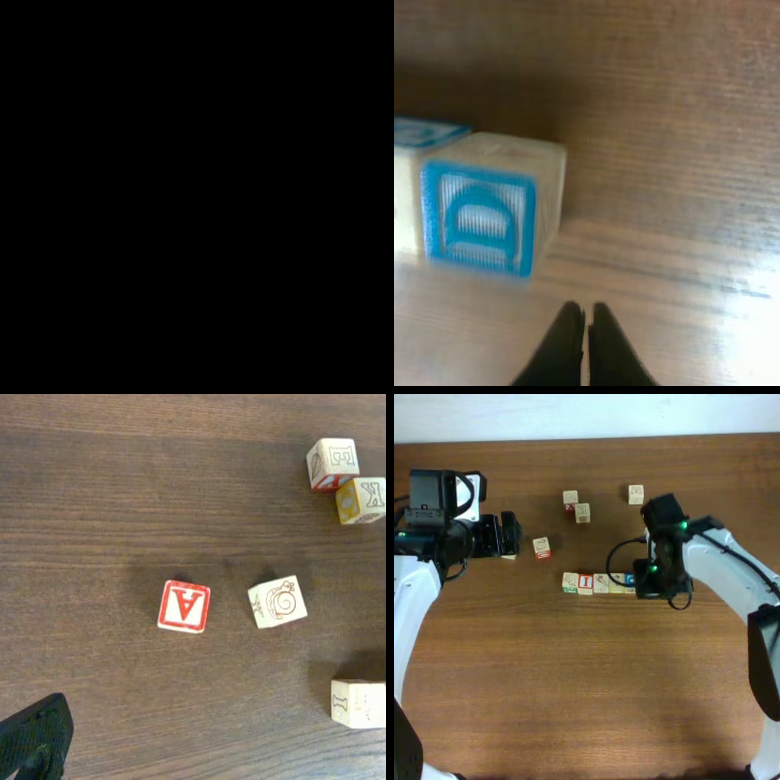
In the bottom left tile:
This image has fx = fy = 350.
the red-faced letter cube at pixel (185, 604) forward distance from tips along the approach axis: 0.129 meters
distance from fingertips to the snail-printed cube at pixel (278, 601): 0.153 meters
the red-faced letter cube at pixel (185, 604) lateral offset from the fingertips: Left by 0.037 meters
